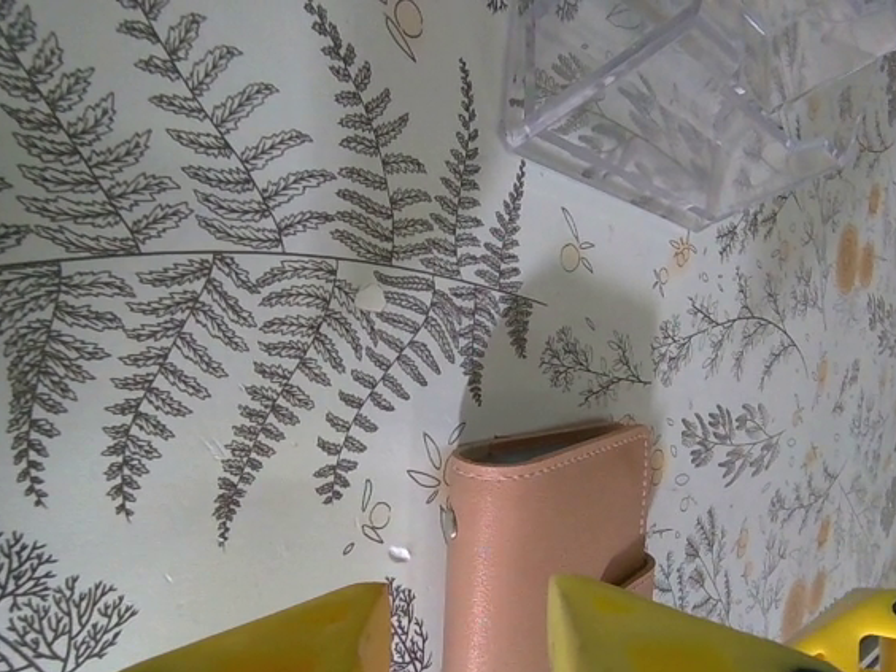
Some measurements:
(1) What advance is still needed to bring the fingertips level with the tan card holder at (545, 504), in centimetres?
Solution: 4.7 centimetres
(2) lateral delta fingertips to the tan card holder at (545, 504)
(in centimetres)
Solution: 1.8 centimetres to the right
